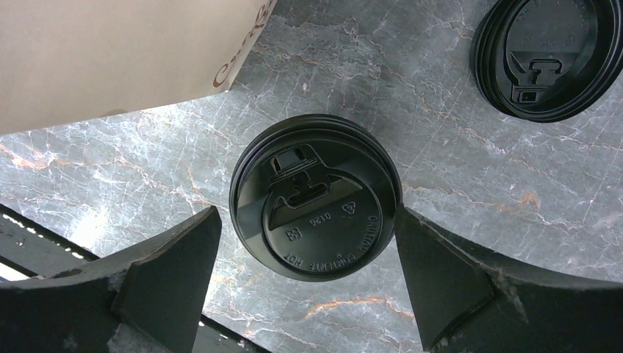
<question>Distance of the black lid at pixel column 317, row 193 from the gripper fingertips, in centimeters?</question>
<answer>roughly 1cm</answer>
